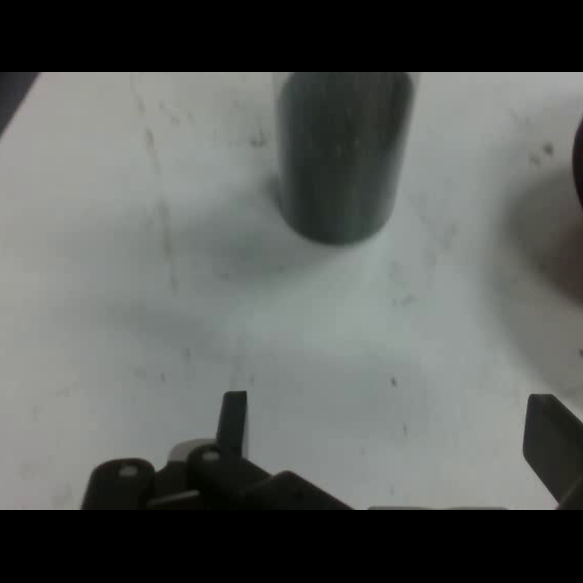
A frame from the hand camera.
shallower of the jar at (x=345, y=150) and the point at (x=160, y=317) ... jar at (x=345, y=150)
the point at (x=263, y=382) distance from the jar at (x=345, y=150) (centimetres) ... 11.6
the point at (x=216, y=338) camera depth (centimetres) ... 31.5
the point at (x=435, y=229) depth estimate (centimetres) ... 34.3
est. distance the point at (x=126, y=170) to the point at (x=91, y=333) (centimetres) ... 10.5
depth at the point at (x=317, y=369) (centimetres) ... 30.6
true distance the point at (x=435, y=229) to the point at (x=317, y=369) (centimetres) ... 10.4
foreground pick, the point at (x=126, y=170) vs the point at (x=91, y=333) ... point at (x=91, y=333)
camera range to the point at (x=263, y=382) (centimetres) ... 30.4
